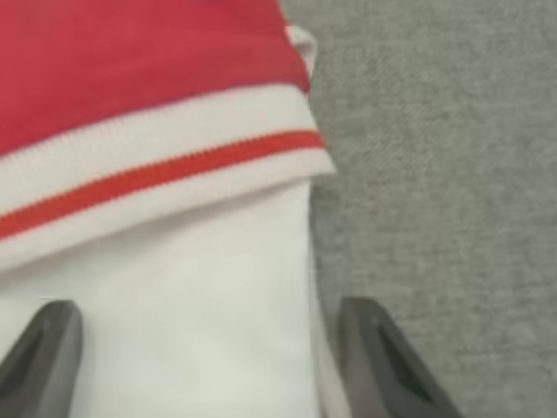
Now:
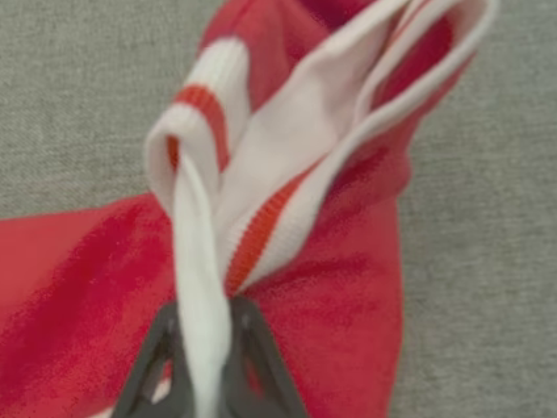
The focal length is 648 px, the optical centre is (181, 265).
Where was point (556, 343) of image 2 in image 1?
[459, 230]
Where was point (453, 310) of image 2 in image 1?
[348, 197]
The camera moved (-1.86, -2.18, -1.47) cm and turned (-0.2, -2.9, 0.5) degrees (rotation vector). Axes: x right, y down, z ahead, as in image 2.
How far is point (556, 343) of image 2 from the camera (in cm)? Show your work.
In image 1: (459, 230)
Lens distortion: small
With the camera's turn undone = (459, 230) rotated by (0.2, 2.9, -0.5) degrees = (498, 224)
Shift in y = 224 - 343 = -119 px
Pixels from centre = 224 - 265 = -41 px
Depth = (focal length * move down - pixels from centre * move ahead) / shift = (648 * (-2.18) - (-41) * (-1.47)) / (-119) = (-1412.64 - 60.27) / (-119) = -1472.91 / (-119) = 12.4 cm
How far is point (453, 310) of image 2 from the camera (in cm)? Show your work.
In image 1: (348, 197)
Lens distortion: small
With the camera's turn undone = (348, 197) rotated by (0.2, 2.9, -0.5) degrees = (383, 192)
Shift in y = 192 - 310 = -118 px
Pixels from centre = 192 - 265 = -73 px
Depth = (focal length * move down - pixels from centre * move ahead) / shift = (648 * (-2.18) - (-73) * (-1.47)) / (-118) = (-1412.64 - 107.31) / (-118) = -1519.95 / (-118) = 12.9 cm
